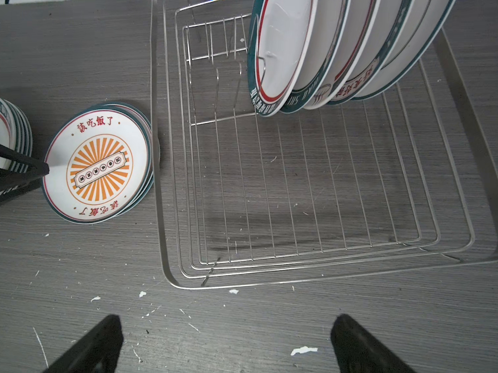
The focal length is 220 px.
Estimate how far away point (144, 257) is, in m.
0.337
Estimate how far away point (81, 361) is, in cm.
6.7
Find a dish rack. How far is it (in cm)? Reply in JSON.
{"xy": [325, 193], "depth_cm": 31.7}
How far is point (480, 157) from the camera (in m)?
0.298
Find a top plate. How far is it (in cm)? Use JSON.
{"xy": [281, 26], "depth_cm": 26.4}
